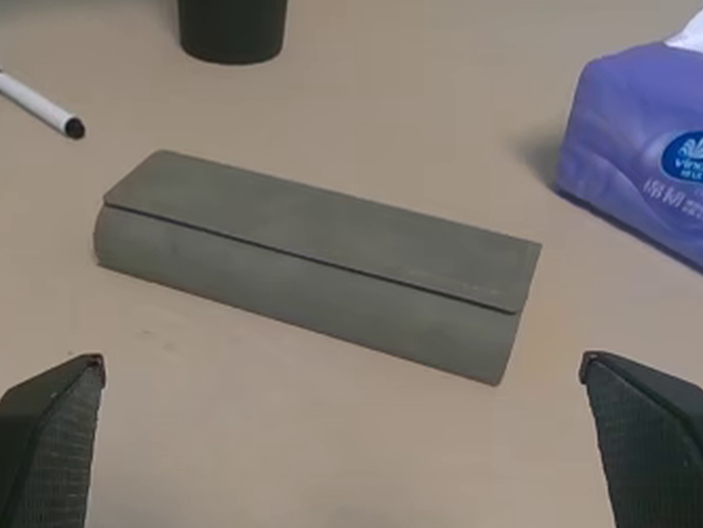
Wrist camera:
Between the spot at column 51, row 415 and the spot at column 313, row 134, the one that comes first in depth is the spot at column 51, row 415.
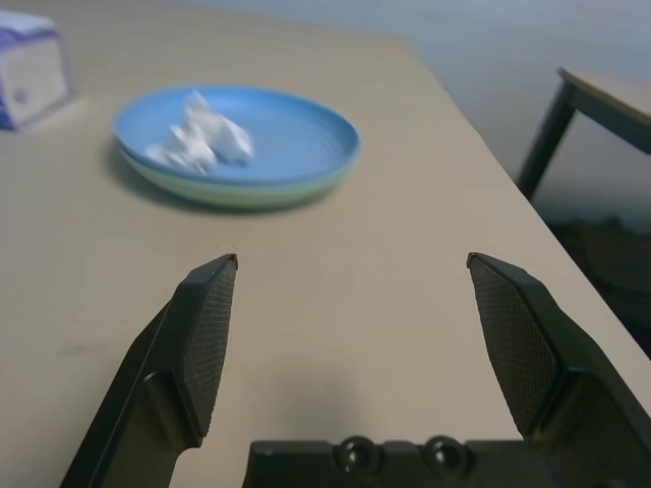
Between the spot at column 284, row 254 and the spot at column 143, row 321, the one that comes first in depth is the spot at column 143, row 321.
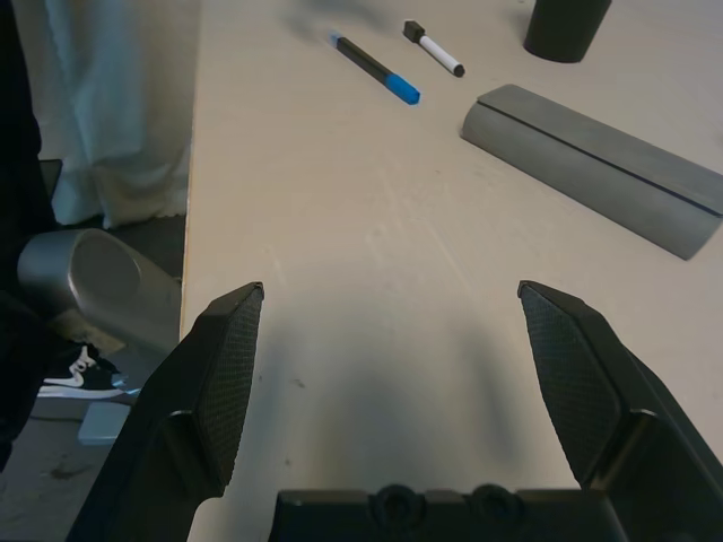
Between the spot at column 531, row 394 and the spot at column 148, row 223, the one that comes first in depth is the spot at column 531, row 394.
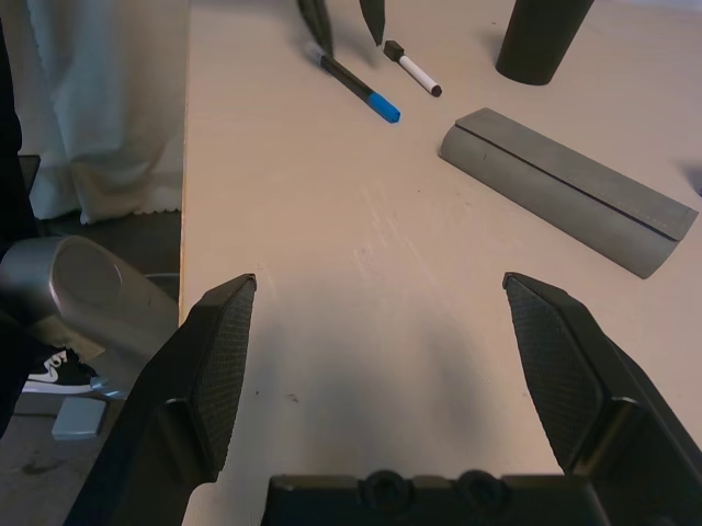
Between the spot at column 582, row 196 and the spot at column 303, row 39, the one that comes first in depth is the spot at column 582, row 196.
